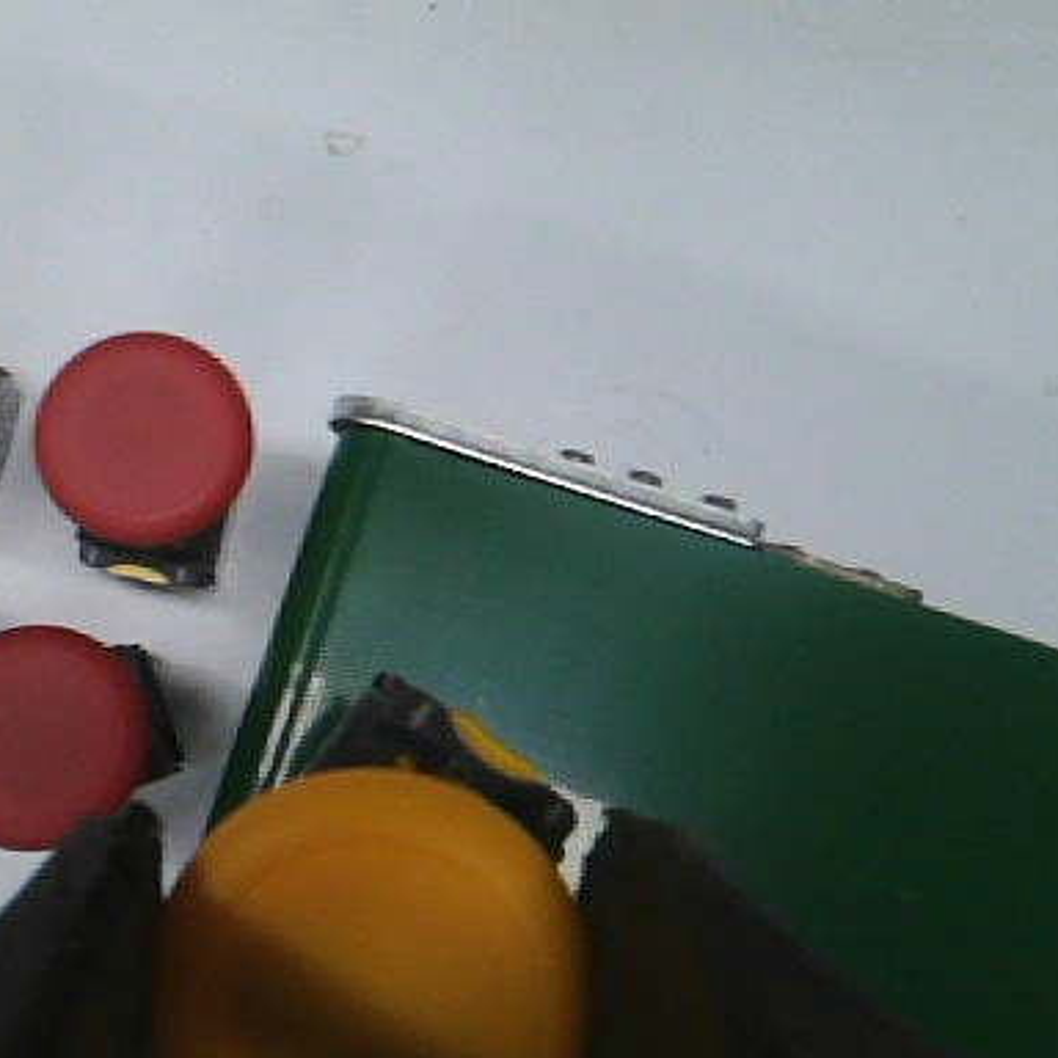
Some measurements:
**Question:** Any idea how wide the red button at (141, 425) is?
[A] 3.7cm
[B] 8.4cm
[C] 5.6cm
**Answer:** [A] 3.7cm

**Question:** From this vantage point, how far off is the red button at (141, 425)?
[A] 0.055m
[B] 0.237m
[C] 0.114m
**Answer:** [B] 0.237m

